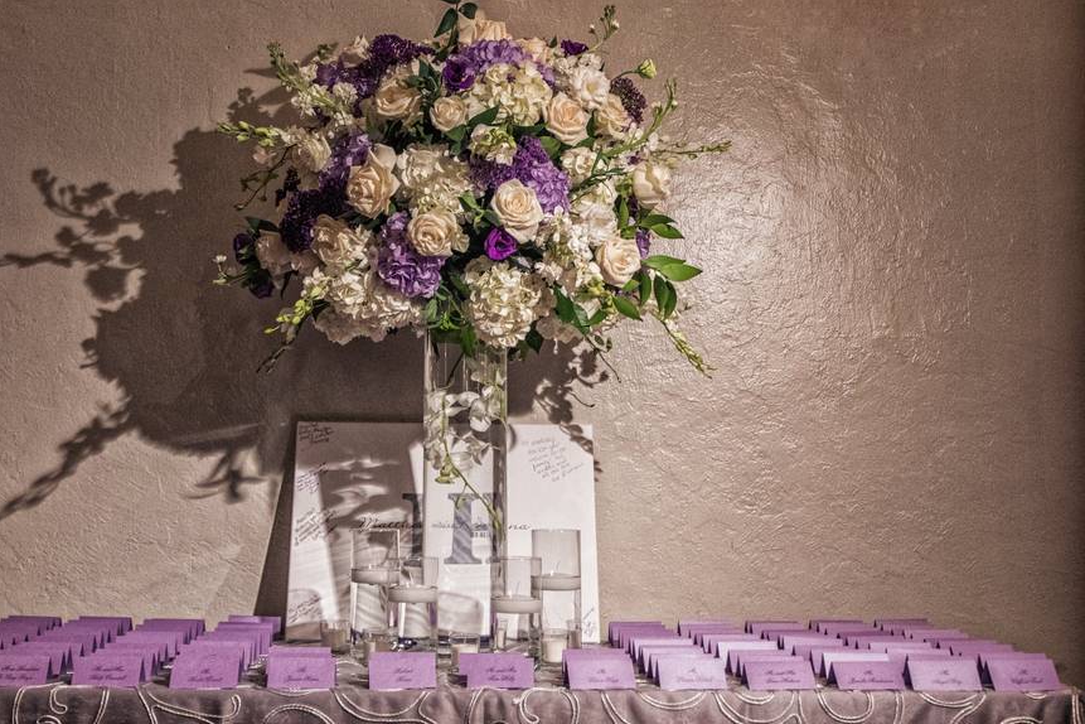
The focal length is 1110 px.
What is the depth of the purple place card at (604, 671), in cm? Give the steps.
Opposite edges: (563, 669), (634, 670)
True size ≈ 8.9 cm
Size in the image = √((634 − 563)² + (670 − 669)²) = 71 px
Distance = focal length × true size ÷ size in the image = 1110 × 8.9 ÷ 71 = 139.1 cm
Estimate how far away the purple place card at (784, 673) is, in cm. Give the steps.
Opposite edges: (742, 675), (814, 673)
True size ≈ 9.0 cm
Size in the image = √((814 − 742)² + (675 − 673)²) = 72 px
Distance = focal length × true size ÷ size in the image = 1110 × 9.0 ÷ 72 = 138.8 cm
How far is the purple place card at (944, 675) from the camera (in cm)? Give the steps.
Opposite edges: (908, 673), (979, 673)
True size ≈ 9.0 cm
Size in the image = 979 − 908 = 71 px
Distance = focal length × true size ÷ size in the image = 1110 × 9.0 ÷ 71 = 140.7 cm
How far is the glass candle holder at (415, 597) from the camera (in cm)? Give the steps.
Opposite edges: (412, 558), (412, 648)
True size ≈ 12.4 cm
Size in the image = 648 − 558 = 90 px
Distance = focal length × true size ÷ size in the image = 1110 × 12.4 ÷ 90 = 152.9 cm
